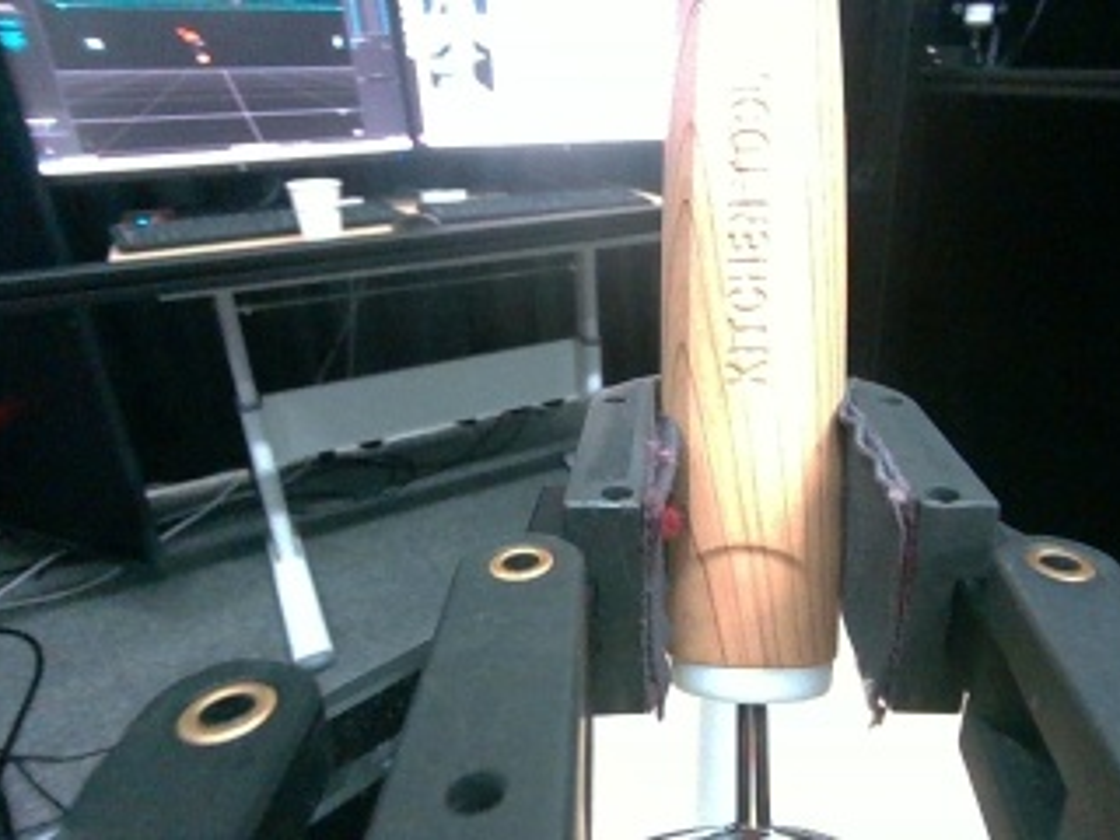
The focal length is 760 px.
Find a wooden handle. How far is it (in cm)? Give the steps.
Location: (754, 148)
Endpoints: (663, 334), (841, 334)
Size in the image = 841 - 663 = 178 px
True size ~ 2.4 cm
Depth = focal length * true size / size in the image = 760 * 2.4 / 178 = 10.2 cm
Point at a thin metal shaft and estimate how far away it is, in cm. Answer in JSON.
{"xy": [750, 712], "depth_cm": 9.5}
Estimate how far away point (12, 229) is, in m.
1.25
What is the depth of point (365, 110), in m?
1.49
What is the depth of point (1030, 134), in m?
1.23
